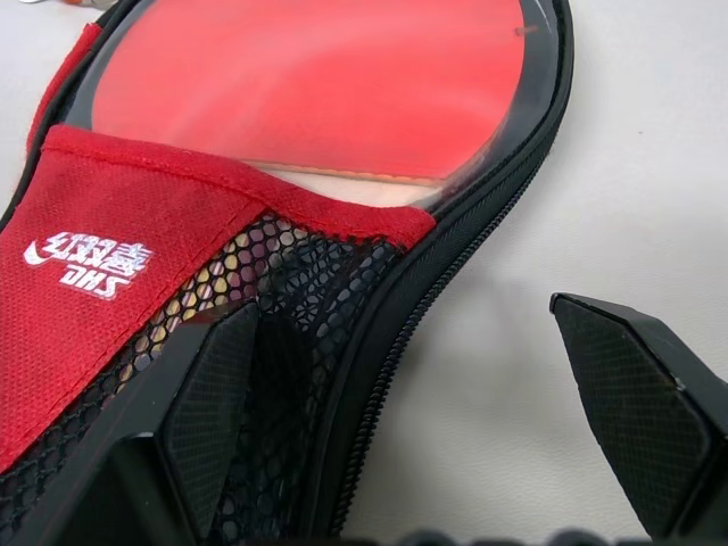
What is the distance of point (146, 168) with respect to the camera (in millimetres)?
130

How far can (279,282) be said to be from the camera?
0.358 ft

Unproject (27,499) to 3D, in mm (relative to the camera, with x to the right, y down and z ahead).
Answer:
(-70, 48, 92)

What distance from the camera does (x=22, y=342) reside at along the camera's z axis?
0.108m

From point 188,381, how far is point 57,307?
6.9 cm

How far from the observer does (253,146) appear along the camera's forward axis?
5.61 inches

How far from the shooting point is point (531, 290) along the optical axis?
124 mm

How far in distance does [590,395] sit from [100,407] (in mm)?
104

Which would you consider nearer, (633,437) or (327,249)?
(633,437)

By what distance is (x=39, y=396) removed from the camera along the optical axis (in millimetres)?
101

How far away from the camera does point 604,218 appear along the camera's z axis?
13.0cm

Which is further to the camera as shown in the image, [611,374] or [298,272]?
[298,272]

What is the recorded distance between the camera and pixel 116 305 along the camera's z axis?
0.109 metres

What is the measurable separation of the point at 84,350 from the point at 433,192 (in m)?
0.097

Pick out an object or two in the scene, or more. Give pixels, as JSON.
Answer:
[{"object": "table tennis paddle", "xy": [320, 80]}]

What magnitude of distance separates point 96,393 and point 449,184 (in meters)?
0.102

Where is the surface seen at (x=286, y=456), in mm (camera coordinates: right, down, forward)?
(-15, 39, 93)
